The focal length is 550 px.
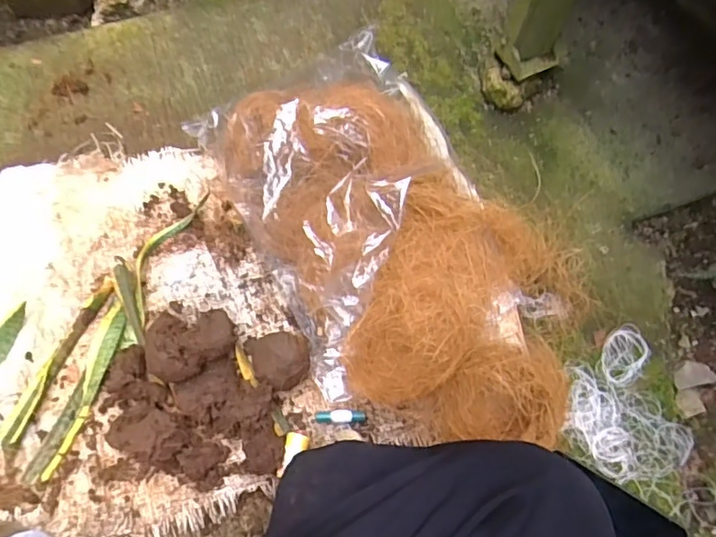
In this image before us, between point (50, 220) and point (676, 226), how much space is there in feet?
2.88

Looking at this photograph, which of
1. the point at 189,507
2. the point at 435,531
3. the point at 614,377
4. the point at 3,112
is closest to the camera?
the point at 435,531

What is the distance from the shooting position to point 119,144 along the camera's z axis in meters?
0.82

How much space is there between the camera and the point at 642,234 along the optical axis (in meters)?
0.78

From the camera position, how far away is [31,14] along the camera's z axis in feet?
3.19

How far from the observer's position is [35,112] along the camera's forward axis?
0.87 metres

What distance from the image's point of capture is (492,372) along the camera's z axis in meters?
0.57

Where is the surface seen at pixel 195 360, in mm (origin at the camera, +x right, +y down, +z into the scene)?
(-184, 105, 627)

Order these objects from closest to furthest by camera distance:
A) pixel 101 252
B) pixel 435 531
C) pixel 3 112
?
1. pixel 435 531
2. pixel 101 252
3. pixel 3 112

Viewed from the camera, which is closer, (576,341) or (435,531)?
(435,531)

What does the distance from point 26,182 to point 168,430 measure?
17.78 inches

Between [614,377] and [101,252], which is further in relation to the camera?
[101,252]

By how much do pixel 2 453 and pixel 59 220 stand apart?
12.31 inches

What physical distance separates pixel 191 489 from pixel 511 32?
708mm

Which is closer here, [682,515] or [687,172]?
[682,515]

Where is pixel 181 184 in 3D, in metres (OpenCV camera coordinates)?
(-0.253, -0.120, 0.798)

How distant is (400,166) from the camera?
68.6cm

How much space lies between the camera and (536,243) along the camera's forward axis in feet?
2.23

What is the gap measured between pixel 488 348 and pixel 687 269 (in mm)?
361

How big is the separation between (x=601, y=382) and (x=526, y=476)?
35.1 cm

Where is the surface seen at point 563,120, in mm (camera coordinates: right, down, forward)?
(310, -222, 839)

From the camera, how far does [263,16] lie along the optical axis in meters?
0.94

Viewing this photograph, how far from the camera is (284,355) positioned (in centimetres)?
62.9
